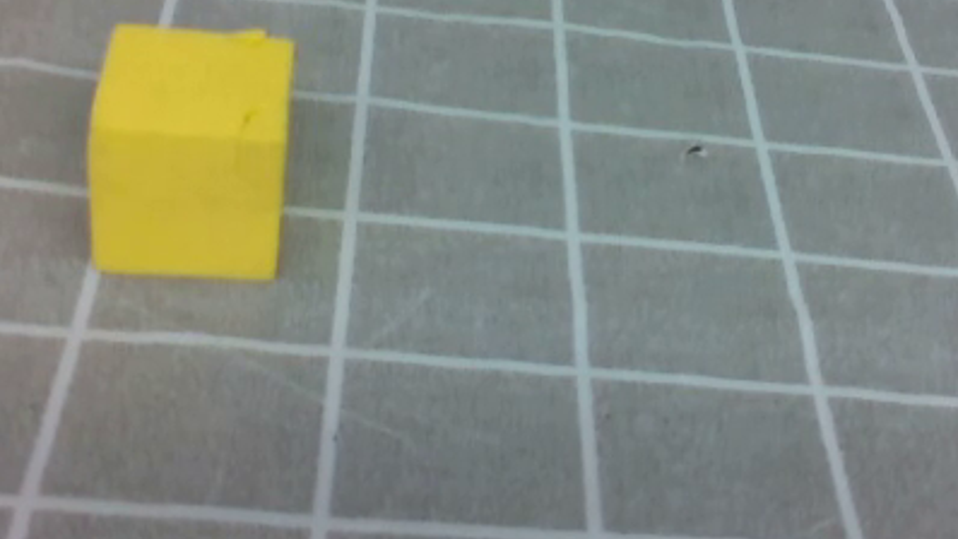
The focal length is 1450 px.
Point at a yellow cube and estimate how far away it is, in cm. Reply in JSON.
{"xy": [186, 128], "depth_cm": 27.0}
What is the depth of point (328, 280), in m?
0.298
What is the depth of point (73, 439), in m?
0.258
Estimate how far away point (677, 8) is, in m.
0.399
